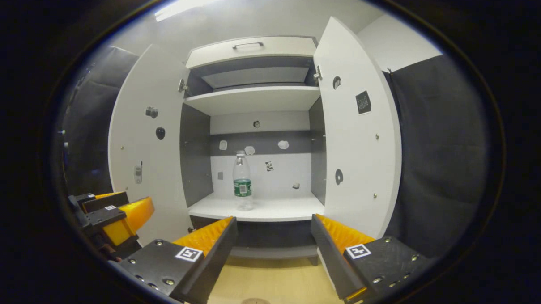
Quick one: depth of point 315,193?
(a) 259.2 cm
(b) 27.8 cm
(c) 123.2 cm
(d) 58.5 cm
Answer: (d)
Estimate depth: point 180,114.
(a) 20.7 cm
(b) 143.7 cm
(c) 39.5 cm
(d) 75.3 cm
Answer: (c)
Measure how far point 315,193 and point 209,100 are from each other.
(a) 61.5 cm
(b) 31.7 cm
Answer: (a)
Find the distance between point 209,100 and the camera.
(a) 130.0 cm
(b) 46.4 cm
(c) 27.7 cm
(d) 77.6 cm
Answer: (b)
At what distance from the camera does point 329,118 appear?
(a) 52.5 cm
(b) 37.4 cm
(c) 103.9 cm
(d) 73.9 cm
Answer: (b)
